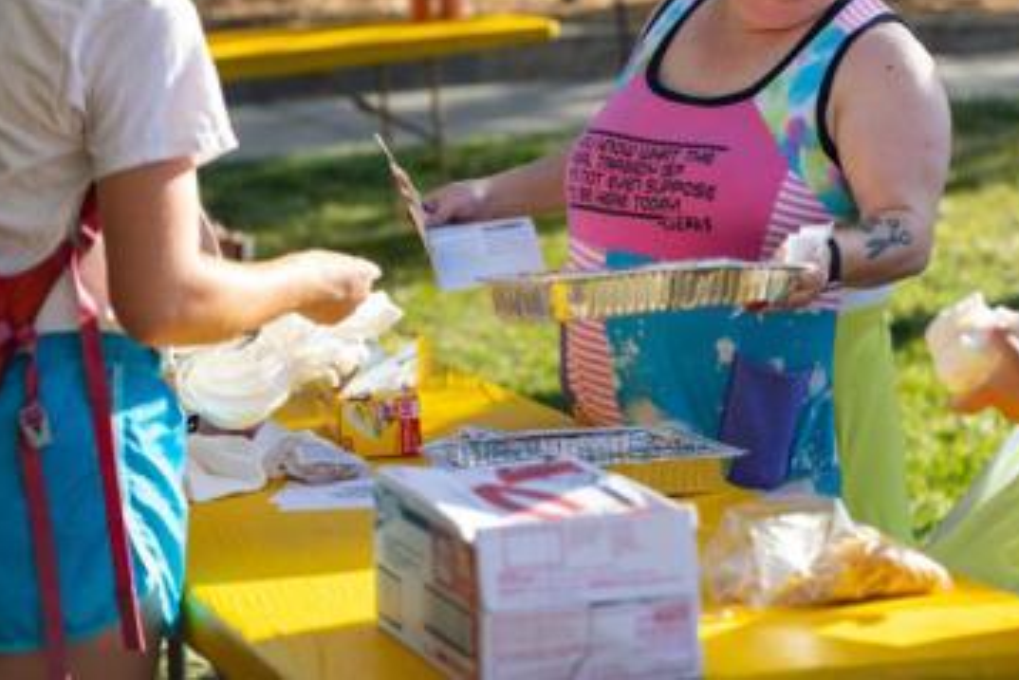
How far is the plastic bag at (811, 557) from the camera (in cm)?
397.1
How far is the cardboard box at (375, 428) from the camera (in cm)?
511.1
